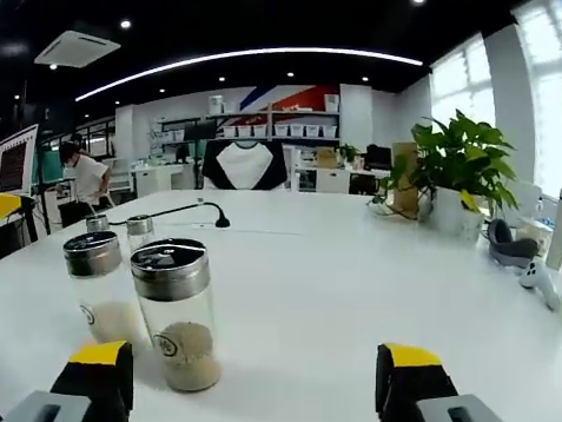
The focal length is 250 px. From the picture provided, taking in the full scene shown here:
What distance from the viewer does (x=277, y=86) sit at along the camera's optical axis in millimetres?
5092

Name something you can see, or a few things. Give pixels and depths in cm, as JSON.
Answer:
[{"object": "potted plant", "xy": [457, 166], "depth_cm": 54.7}, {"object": "white table", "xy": [352, 295], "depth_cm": 31.9}]

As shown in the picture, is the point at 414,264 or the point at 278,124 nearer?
the point at 414,264

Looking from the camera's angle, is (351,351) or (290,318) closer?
(351,351)

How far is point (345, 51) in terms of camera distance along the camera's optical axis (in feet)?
10.113

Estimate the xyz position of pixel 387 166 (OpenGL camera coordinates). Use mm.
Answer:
(1418, 607, -3073)

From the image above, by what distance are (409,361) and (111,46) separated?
141.47 inches

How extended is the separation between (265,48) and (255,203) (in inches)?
132.01

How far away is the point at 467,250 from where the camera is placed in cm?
48.6

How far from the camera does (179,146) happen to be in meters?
5.463

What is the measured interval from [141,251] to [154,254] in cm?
1.2

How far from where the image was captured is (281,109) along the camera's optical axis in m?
5.153

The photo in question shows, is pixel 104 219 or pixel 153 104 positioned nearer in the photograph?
pixel 104 219

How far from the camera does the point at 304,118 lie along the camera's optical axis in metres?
4.991

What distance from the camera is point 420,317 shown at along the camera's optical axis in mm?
261

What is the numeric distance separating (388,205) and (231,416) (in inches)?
35.57

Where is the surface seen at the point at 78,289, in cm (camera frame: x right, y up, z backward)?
(-16.7, -6.2, -14.7)

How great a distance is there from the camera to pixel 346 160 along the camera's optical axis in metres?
3.110
